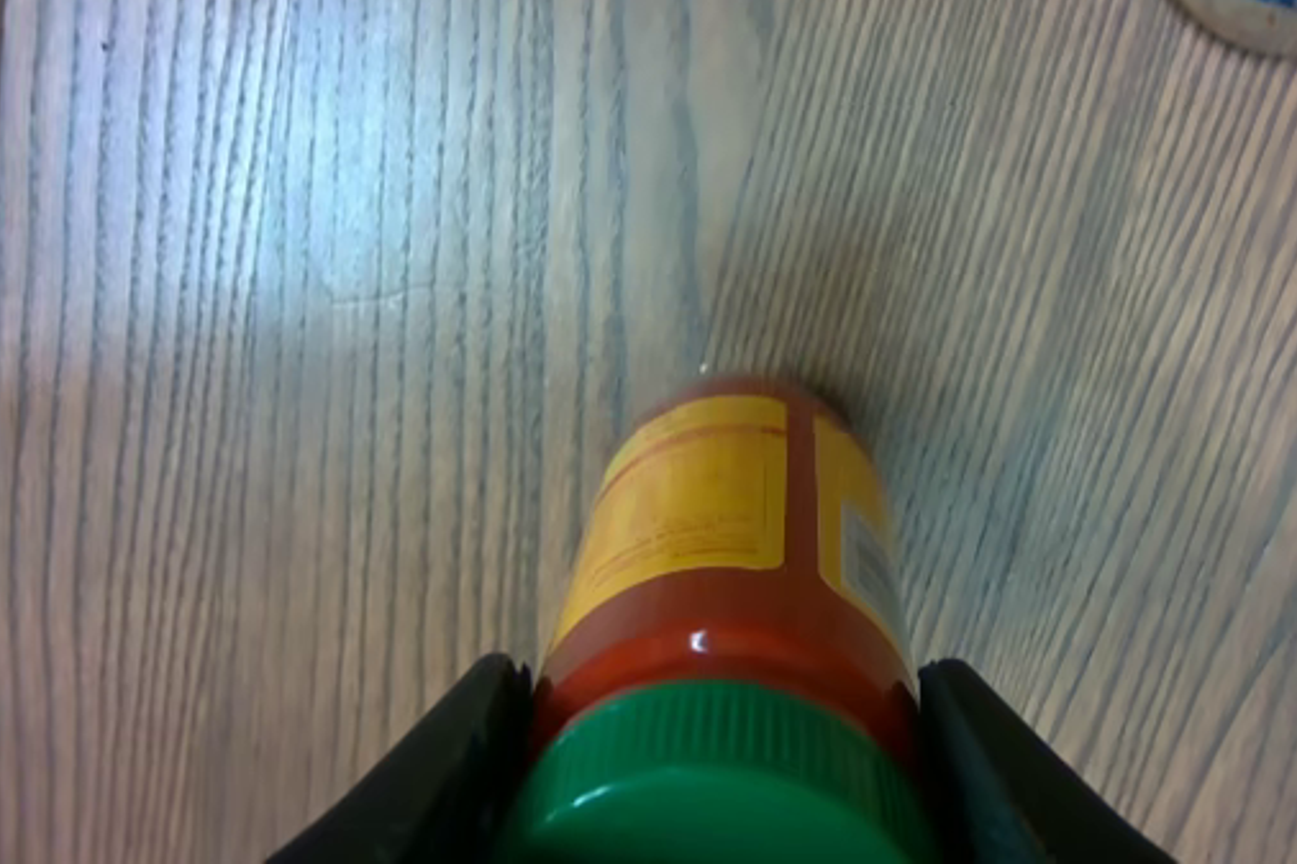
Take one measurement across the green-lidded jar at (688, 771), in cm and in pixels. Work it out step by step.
Physical span: about 3.3 cm
Opposite edges: (531, 771), (903, 771)
Span in pixels = 903 - 531 = 372 px
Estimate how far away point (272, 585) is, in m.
0.235
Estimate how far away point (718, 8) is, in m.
0.200
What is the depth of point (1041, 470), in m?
0.210
